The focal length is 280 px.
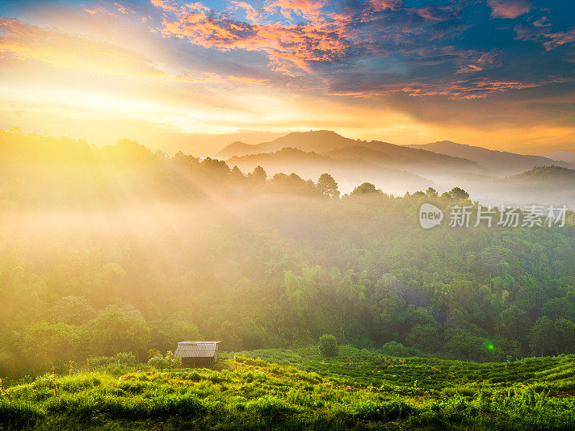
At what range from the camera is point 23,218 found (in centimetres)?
3664

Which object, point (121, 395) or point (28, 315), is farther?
point (28, 315)

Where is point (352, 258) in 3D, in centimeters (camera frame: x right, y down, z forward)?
(1619, 1094, 7086)

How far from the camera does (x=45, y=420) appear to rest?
893 centimetres

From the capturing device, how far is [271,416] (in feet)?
34.1

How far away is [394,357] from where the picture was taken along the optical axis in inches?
1570

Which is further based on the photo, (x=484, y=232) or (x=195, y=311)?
(x=484, y=232)

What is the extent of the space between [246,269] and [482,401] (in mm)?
48110

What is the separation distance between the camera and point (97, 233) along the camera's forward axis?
148 feet

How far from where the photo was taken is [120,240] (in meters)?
47.4

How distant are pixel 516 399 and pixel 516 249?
8014 cm

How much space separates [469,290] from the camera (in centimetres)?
6350

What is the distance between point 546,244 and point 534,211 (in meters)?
11.8

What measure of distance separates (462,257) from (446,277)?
11.2m

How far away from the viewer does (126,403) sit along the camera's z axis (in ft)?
34.3

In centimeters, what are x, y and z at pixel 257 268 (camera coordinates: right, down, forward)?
(-656, 1133, 5910)

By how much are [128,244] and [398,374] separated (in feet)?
147

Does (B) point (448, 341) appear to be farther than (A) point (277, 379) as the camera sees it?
Yes

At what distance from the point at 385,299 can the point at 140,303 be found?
151 feet

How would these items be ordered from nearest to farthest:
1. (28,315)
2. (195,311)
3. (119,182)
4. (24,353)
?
1. (24,353)
2. (28,315)
3. (195,311)
4. (119,182)

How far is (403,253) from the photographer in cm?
7571

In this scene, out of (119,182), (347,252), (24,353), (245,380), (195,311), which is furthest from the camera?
(347,252)

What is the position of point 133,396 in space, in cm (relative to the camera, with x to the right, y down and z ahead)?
(-664, 782, 1169)
